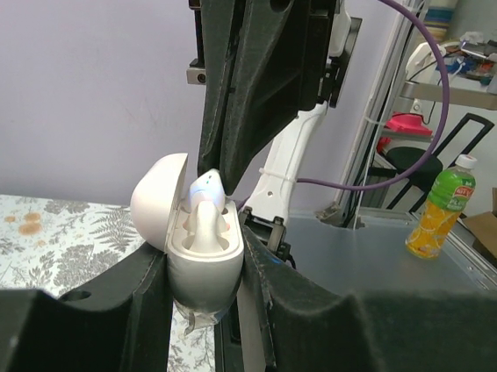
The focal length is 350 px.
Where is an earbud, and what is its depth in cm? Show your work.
Pixel: (207, 188)
Endpoints: (189, 191), (223, 191)
Size in the image = 223 - 189 = 34 px
Real size ~ 1.3 cm
Depth = focal length * real size / size in the image = 350 * 1.3 / 34 = 13.4 cm
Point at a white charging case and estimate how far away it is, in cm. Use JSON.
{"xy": [205, 275], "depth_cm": 9.9}
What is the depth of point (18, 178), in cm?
76.4
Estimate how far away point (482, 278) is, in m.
0.67
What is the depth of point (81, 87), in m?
0.68
